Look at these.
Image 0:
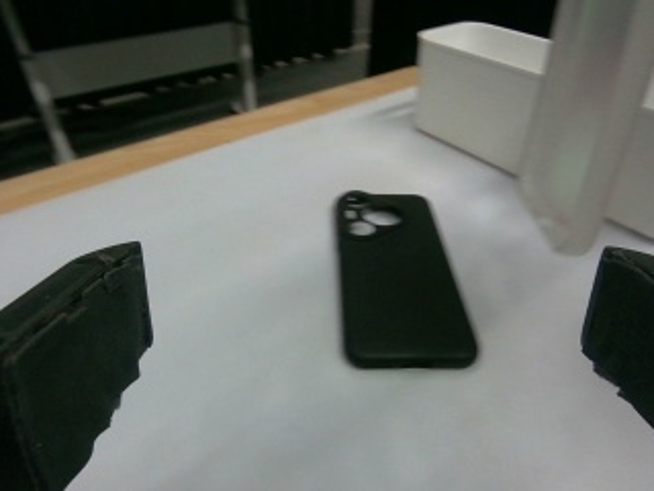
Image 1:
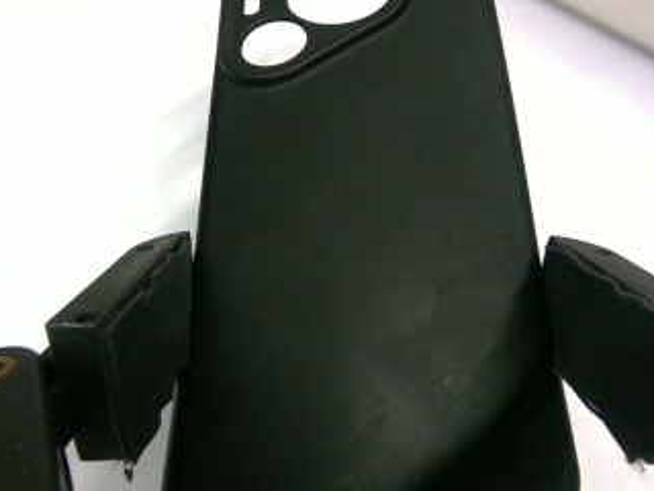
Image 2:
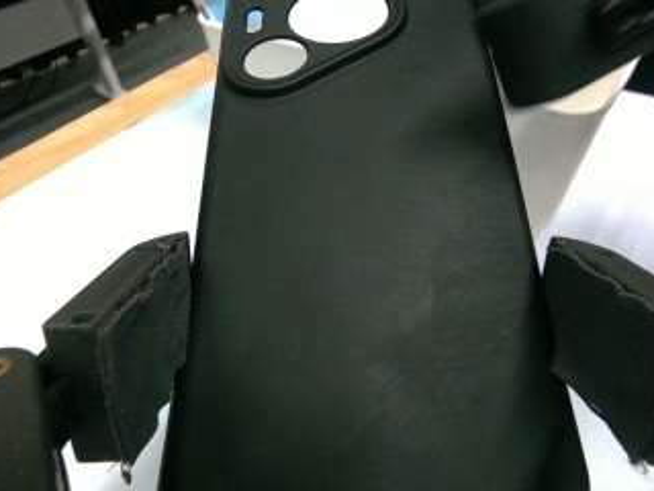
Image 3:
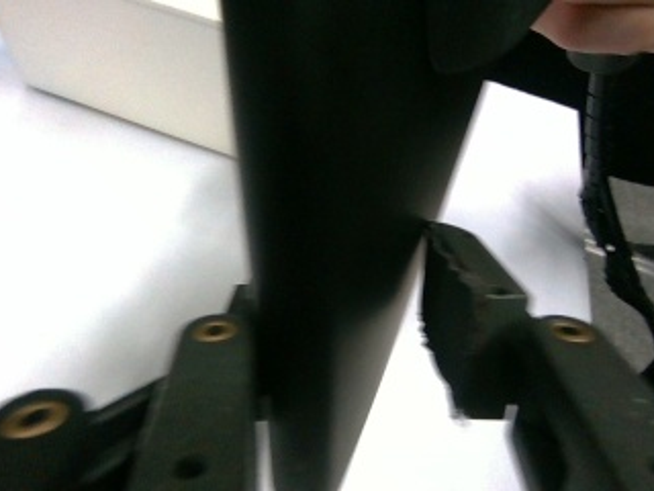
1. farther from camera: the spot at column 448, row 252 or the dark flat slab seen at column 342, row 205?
The spot at column 448, row 252, it's more distant.
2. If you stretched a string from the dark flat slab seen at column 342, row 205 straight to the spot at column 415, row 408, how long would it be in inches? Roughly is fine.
7 inches or so.
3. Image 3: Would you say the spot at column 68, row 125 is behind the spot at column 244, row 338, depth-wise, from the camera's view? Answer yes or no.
Yes
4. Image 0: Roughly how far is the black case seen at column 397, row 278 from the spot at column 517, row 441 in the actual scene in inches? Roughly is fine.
The distance is about 4 inches.
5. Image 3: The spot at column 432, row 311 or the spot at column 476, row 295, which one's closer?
Pretty sure it's the spot at column 476, row 295.
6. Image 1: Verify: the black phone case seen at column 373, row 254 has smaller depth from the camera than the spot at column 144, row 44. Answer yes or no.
Yes
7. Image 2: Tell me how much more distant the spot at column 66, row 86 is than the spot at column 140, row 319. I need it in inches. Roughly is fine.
68 inches farther.
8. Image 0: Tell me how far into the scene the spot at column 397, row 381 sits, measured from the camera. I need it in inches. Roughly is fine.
Maybe 9 inches.
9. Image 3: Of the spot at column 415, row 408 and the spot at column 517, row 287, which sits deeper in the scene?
The spot at column 415, row 408 is deeper.
